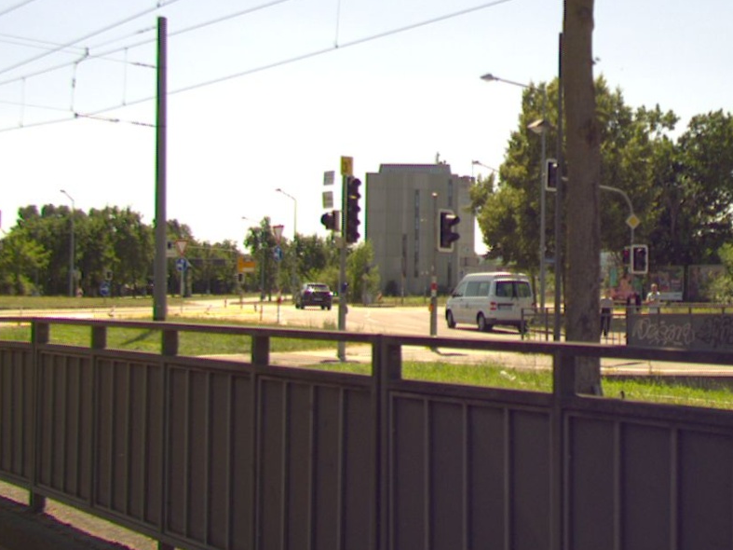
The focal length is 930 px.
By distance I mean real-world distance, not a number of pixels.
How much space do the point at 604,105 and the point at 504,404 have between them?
32.1 meters

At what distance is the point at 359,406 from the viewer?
1135 centimetres

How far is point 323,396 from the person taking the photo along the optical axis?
40.0 ft

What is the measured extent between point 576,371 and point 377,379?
10.3ft

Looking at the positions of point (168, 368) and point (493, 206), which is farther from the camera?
point (493, 206)

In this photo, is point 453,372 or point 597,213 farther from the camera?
point 597,213

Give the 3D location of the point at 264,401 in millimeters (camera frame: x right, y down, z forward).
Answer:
(-1153, 1457, 11551)

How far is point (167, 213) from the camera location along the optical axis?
2715 centimetres

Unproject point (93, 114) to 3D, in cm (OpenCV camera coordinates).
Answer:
(-682, -404, 2587)

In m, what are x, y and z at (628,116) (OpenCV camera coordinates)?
(11.98, -7.08, 41.25)

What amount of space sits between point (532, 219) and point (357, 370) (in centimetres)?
2571

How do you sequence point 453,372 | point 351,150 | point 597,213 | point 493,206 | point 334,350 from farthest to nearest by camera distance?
point 493,206
point 597,213
point 334,350
point 351,150
point 453,372

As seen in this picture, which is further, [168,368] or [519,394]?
[168,368]

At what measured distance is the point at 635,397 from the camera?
11595 mm

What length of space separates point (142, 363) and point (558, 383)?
27.5 feet

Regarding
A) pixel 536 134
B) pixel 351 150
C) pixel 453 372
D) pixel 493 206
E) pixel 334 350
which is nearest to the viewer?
pixel 453 372

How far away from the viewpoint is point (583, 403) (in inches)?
449

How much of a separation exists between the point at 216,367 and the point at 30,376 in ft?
9.80

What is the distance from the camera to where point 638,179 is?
40.5m

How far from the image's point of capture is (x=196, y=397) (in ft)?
40.3

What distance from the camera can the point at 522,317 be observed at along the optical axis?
3166cm

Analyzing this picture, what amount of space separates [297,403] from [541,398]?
3.17 m

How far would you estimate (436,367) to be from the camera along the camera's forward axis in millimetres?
16298
